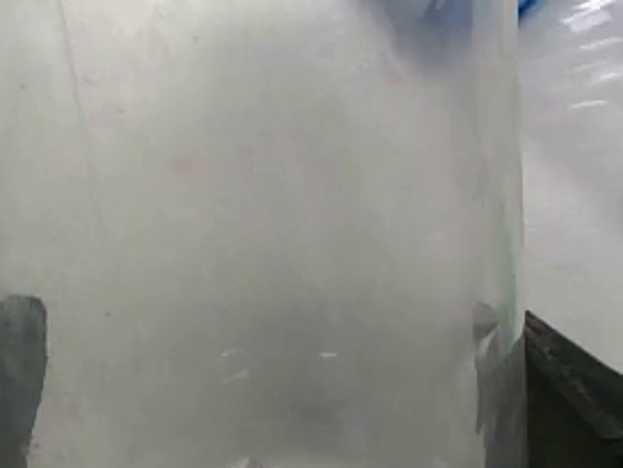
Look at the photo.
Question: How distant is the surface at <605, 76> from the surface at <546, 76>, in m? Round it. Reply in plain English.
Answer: That's roughly 0.02 m.

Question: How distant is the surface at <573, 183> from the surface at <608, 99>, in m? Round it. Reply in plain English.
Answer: That's roughly 0.03 m.

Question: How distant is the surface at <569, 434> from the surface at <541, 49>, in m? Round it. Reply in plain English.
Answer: That's roughly 0.21 m.

